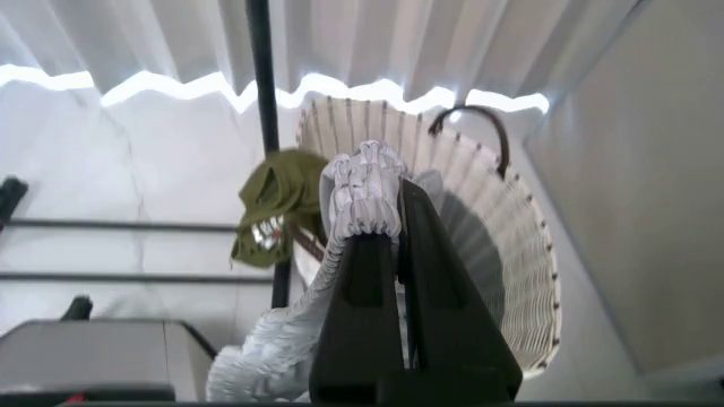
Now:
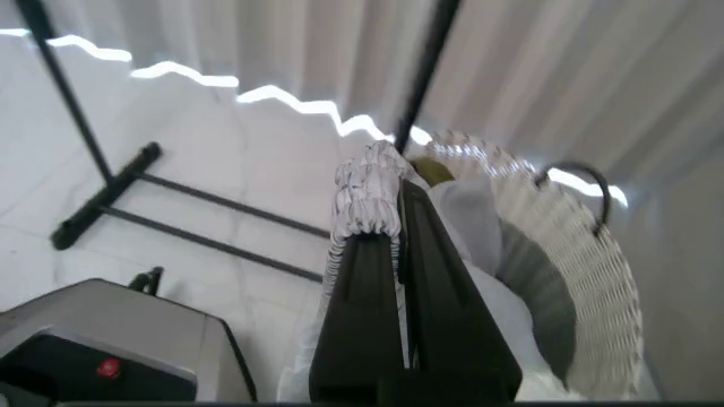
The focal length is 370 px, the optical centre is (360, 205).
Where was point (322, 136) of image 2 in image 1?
[217, 119]
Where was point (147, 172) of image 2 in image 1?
[14, 216]
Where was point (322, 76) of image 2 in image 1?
[196, 47]
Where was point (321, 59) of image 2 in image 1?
[184, 28]
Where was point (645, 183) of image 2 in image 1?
[562, 83]
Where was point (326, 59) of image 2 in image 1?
[189, 27]
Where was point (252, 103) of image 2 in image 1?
[125, 100]
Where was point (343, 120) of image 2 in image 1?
[238, 92]
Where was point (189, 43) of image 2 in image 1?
[17, 43]
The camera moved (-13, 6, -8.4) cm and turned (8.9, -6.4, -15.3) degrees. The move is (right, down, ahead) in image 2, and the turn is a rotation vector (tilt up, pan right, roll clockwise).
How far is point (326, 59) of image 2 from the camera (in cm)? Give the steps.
Same point in image 1: (189, 27)
Lens distortion: small
With the camera's turn undone = (189, 27) rotated by (-8.9, 6.4, 15.3) degrees = (285, 69)
Disparity in x = 285 - 326 = -41 px
Pixels from centre = 285 - 360 = -75 px
Depth = (focal length * move right - pixels from centre * move ahead) / disparity = (370 * (-13) - (-75) * (-8.4)) / (-41) = (-4810 - 630) / (-41) = -5440 / (-41) = 132.7 cm
